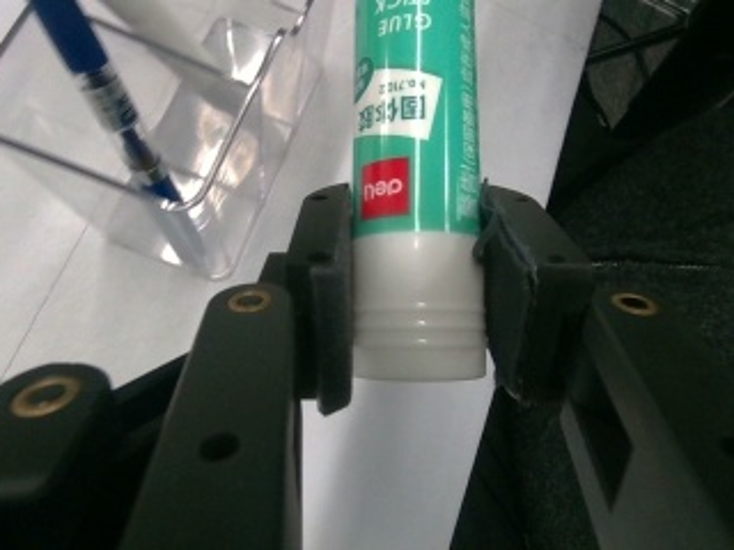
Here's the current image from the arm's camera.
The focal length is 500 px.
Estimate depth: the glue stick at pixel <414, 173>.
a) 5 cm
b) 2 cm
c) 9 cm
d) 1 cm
c
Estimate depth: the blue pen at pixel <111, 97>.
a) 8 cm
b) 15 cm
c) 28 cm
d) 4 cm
b
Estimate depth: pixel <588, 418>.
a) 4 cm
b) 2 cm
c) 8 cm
c
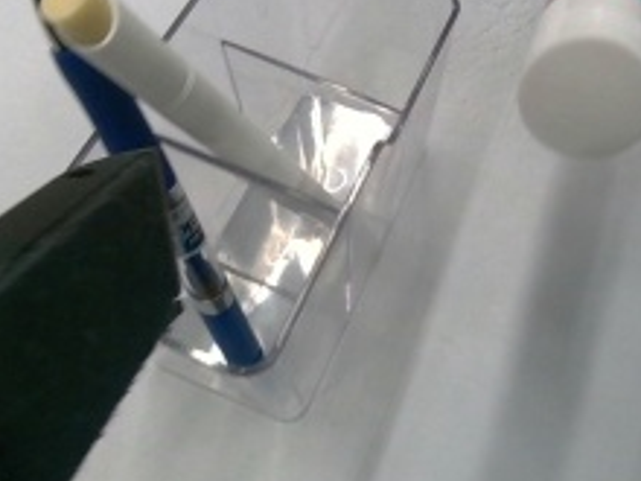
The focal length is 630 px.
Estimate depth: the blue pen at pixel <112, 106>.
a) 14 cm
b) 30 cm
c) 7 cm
a
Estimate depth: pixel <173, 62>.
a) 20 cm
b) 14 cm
b
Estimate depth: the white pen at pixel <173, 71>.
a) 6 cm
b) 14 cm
b
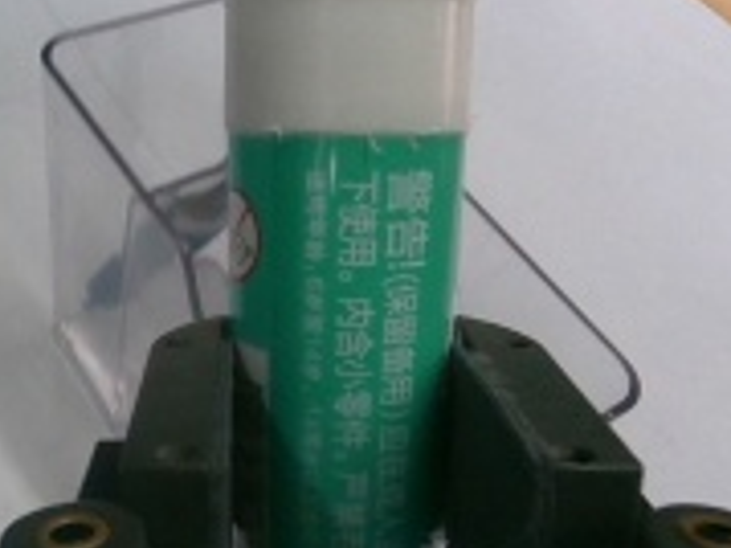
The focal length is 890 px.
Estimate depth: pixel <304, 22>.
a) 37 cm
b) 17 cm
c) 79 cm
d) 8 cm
d
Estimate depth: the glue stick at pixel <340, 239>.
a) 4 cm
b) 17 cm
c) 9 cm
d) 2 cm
c
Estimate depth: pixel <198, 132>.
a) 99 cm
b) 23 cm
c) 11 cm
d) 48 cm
b
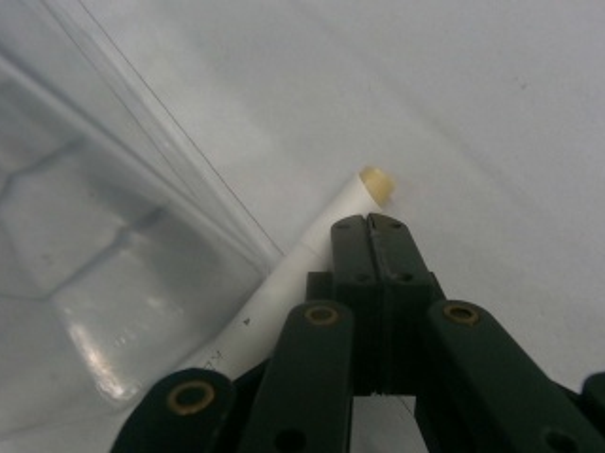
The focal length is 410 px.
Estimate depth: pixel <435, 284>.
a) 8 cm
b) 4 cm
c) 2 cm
a
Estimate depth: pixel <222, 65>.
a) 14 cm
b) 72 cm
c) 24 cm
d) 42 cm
a
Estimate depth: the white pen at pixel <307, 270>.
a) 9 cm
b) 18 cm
a
